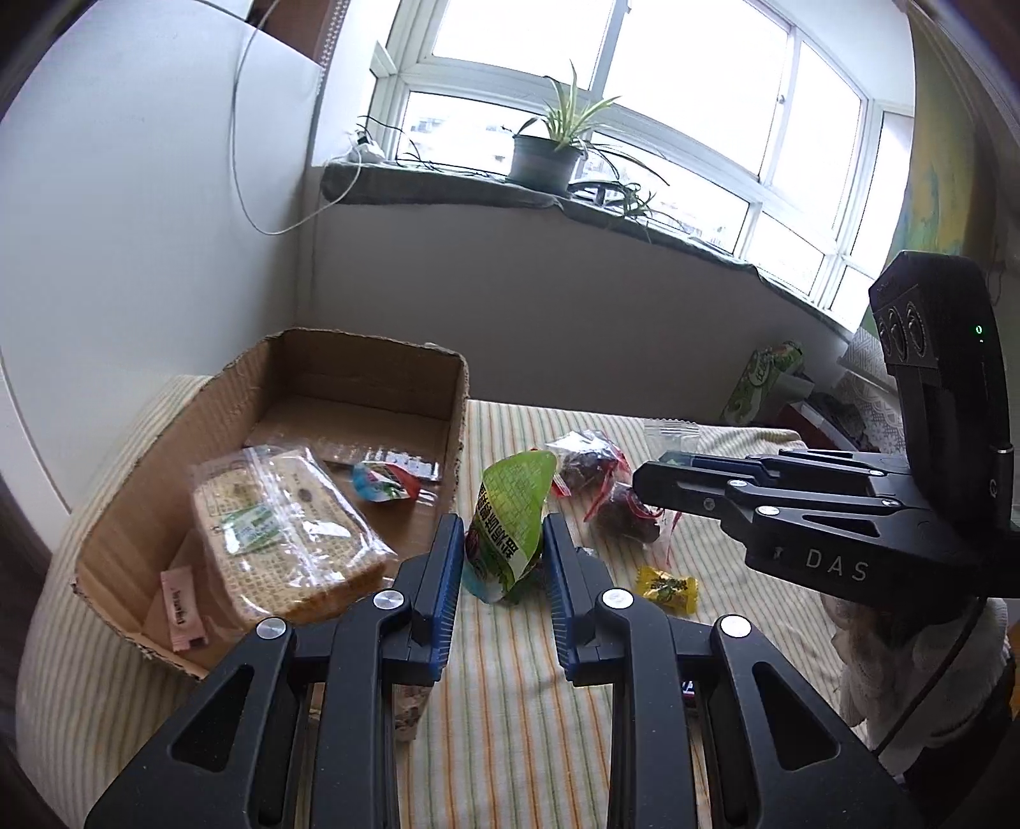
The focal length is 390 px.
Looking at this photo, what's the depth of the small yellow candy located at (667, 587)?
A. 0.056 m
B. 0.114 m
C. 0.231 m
C
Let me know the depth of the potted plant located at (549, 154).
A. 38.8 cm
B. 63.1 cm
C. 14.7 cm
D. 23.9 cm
B
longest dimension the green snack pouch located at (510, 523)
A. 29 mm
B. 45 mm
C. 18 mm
B
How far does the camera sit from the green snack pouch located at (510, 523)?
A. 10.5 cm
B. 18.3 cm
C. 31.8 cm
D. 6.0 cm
A
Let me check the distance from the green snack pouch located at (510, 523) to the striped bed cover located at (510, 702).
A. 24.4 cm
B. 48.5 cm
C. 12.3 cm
C
